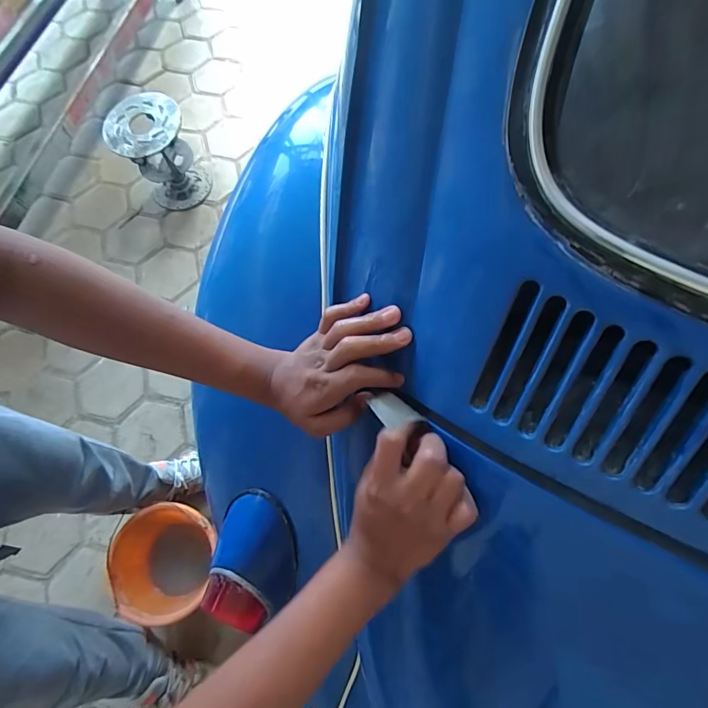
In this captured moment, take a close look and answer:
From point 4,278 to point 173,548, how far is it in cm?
89.5

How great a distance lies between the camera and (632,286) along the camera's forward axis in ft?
0.728

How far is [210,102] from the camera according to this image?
1803 mm

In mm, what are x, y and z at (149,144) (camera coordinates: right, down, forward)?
(-638, -654, 1322)

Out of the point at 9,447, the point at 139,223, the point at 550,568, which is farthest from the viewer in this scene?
the point at 139,223

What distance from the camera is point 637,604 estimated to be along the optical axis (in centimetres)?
60.4

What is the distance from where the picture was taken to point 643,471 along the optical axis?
0.806 feet

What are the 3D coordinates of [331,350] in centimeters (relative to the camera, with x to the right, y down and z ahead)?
(-1.9, -0.3, 35.7)

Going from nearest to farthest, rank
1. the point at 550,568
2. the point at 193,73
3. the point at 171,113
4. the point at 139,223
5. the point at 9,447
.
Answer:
the point at 9,447, the point at 550,568, the point at 171,113, the point at 139,223, the point at 193,73

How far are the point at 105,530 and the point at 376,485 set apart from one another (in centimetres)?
113.0

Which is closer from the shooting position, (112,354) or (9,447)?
(112,354)

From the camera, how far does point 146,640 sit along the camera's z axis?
91.3 centimetres

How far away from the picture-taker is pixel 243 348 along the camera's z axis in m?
0.408

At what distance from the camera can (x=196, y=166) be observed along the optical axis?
160.1 centimetres

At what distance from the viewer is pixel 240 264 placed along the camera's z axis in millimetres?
869

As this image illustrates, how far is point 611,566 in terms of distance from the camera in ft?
2.130

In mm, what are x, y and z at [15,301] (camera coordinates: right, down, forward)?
(-264, -41, 330)

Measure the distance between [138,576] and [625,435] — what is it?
1.079 metres

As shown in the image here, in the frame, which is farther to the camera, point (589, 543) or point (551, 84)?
point (589, 543)

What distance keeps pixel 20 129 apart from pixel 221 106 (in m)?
0.865

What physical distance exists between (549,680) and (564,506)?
0.253 m

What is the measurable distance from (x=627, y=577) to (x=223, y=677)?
1.959ft

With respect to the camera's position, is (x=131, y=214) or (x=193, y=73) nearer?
(x=131, y=214)
